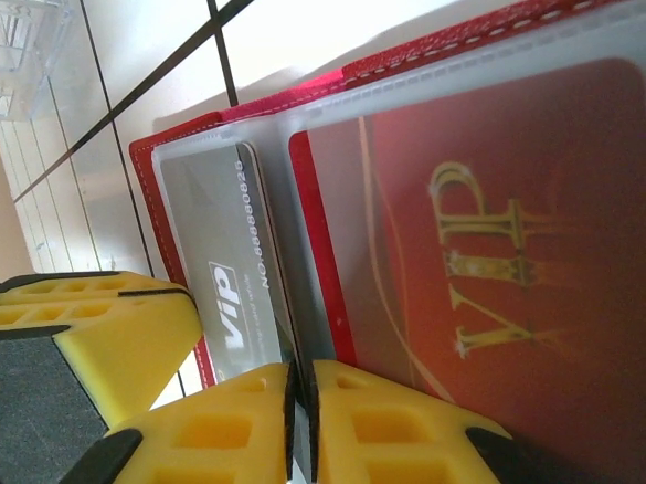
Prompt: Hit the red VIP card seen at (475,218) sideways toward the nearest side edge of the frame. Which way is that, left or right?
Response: right

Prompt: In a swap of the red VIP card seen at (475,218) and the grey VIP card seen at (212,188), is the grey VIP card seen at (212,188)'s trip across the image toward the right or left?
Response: right

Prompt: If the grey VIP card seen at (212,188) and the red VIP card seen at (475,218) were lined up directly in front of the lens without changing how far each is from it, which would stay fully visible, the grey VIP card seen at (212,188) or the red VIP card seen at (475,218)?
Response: the red VIP card

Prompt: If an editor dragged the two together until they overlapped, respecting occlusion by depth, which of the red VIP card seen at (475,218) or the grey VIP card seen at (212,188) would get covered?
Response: the grey VIP card

